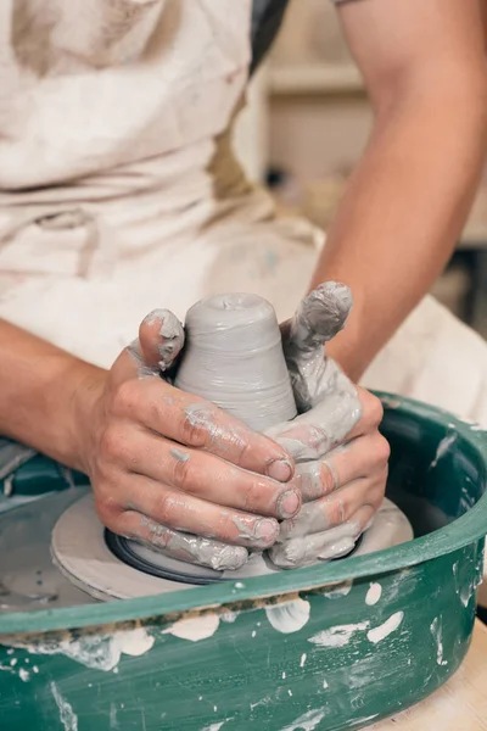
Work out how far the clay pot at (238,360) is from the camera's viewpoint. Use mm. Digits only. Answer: 834
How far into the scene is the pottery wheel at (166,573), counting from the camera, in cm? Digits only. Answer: 84.8
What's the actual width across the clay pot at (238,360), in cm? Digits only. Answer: 8.7
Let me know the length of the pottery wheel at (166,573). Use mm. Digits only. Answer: 227
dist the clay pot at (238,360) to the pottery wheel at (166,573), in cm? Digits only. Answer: 14.0
